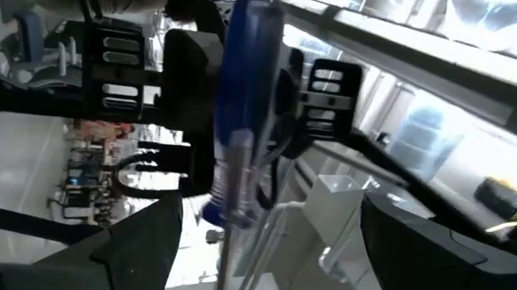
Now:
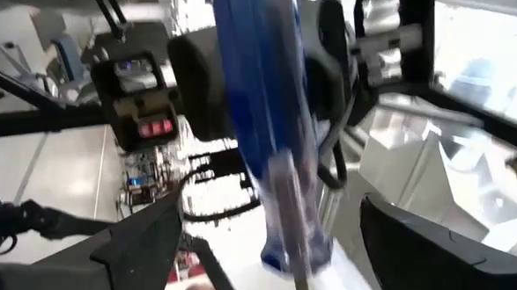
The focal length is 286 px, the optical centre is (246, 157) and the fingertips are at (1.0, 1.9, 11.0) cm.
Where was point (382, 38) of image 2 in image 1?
[324, 94]
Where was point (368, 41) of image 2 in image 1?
[314, 92]
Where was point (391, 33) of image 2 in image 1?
[331, 94]
